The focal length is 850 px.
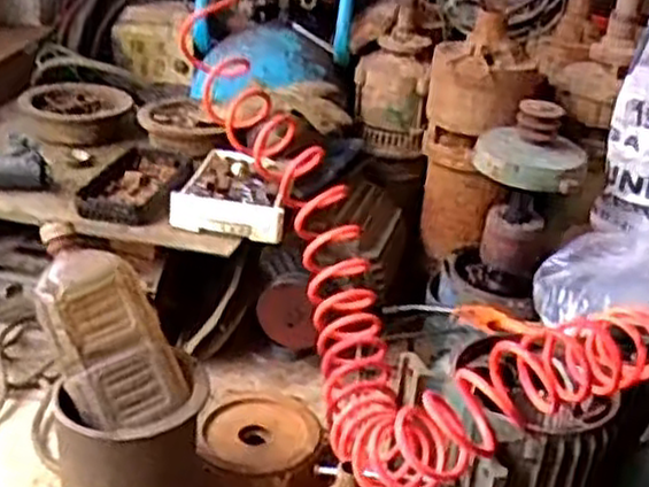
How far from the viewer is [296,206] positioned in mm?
1023

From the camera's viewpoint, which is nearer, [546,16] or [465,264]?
[465,264]

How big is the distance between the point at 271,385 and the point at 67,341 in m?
0.41

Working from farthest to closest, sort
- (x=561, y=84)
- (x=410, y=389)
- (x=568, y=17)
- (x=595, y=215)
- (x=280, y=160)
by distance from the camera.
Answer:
(x=568, y=17) > (x=561, y=84) > (x=595, y=215) > (x=280, y=160) > (x=410, y=389)

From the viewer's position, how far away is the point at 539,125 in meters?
1.06

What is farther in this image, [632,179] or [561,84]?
[561,84]

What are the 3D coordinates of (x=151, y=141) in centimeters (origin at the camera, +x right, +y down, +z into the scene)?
(-24.0, -14.1, 120.8)

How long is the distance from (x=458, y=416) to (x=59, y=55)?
936 millimetres

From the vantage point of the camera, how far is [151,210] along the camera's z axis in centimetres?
100.7

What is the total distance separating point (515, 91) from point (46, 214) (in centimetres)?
63.4

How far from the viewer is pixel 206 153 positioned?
1163mm

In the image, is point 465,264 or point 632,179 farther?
point 465,264

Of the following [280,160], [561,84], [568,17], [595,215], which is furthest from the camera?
[568,17]

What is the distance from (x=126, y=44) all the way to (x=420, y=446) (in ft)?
3.75

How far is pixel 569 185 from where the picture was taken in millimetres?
1031

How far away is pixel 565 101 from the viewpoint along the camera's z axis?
1.36 metres

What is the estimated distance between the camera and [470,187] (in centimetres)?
117.7

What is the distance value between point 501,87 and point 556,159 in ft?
0.56

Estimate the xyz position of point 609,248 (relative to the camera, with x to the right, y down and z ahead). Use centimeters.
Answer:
(34.8, 0.6, 101.6)

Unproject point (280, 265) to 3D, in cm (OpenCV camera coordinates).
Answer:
(-5.6, 3.0, 111.9)

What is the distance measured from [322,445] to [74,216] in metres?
0.40

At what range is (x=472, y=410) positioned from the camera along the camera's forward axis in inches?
29.25

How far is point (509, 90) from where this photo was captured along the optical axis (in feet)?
3.83
